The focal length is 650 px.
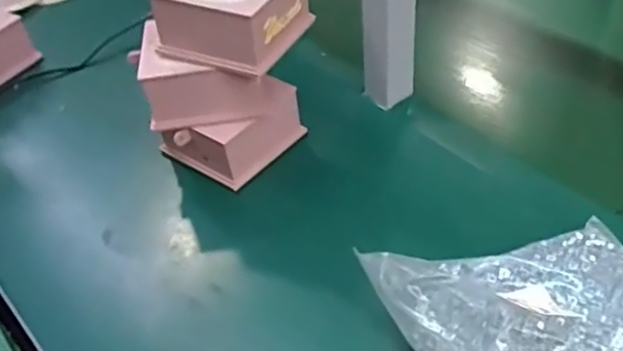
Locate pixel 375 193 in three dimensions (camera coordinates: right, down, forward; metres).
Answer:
(0.063, 0.019, 0.624)

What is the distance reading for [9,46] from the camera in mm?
796

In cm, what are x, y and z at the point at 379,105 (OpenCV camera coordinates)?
(7.5, -7.3, 70.0)

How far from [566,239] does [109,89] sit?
536mm

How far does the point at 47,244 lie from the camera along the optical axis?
2.185 ft

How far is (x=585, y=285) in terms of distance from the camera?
0.456m

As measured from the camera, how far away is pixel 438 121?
68.2cm

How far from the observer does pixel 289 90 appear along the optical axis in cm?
64.4

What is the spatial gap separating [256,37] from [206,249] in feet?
0.617

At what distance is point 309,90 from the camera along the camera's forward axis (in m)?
0.719

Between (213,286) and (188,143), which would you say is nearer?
(213,286)

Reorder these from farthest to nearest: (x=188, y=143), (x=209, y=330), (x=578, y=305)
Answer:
(x=188, y=143) → (x=209, y=330) → (x=578, y=305)

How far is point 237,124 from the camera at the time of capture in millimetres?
614

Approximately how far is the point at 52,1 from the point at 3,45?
0.595ft

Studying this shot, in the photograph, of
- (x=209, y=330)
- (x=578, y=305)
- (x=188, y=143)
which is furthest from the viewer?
(x=188, y=143)

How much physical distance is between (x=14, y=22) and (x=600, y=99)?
2.219ft

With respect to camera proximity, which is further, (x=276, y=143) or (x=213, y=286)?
(x=276, y=143)

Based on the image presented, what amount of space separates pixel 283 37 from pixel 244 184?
0.142 meters

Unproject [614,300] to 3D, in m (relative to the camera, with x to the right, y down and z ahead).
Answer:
(0.216, 0.089, 0.444)

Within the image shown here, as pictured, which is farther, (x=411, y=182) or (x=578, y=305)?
(x=411, y=182)

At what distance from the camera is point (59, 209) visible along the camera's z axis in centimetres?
69.8

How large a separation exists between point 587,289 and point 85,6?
791 mm

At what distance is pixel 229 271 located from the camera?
0.571 m
